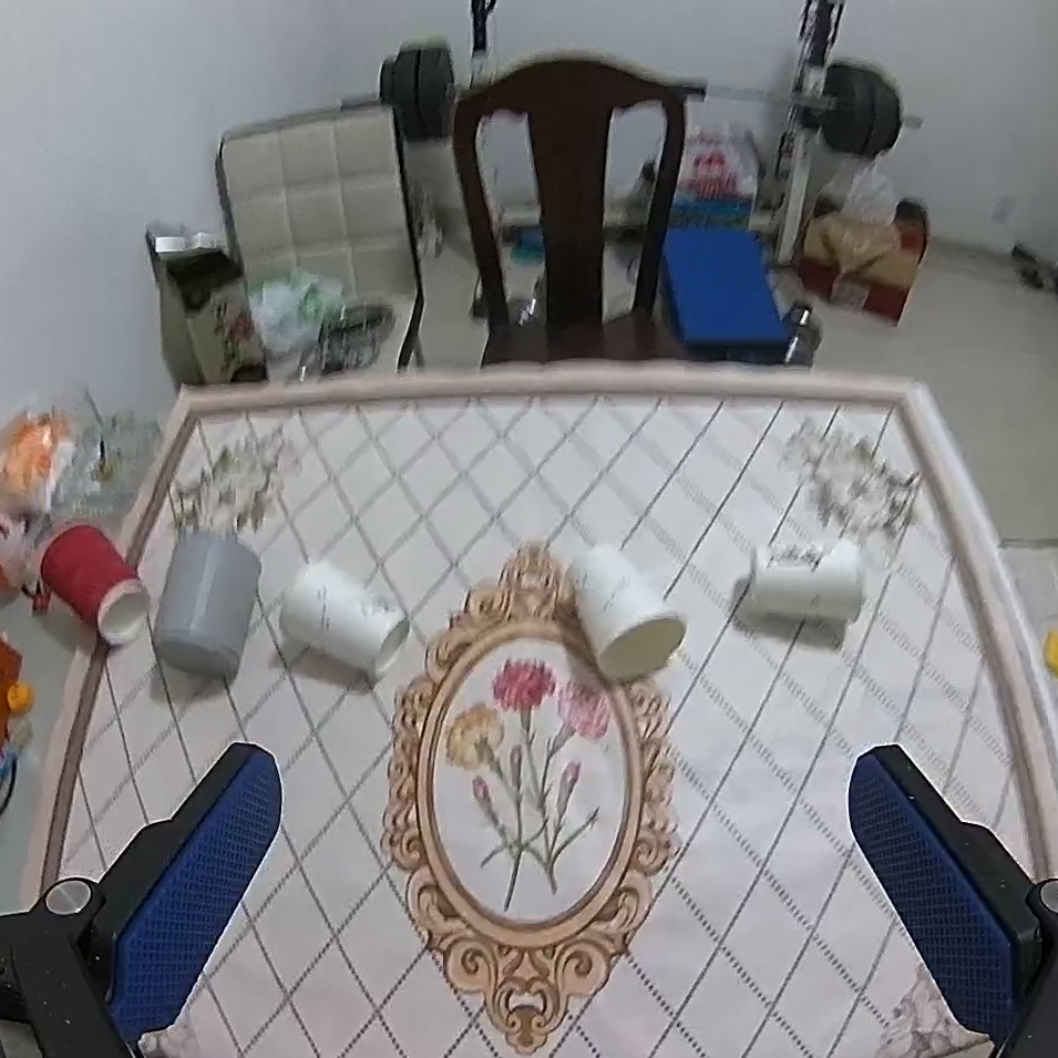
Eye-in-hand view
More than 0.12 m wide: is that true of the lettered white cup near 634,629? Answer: Nope.
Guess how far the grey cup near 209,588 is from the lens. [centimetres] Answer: Approximately 50.2 cm.
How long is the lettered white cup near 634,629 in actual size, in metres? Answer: Approximately 0.107 m.
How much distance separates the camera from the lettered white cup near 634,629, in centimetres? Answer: Approximately 48.8 cm.
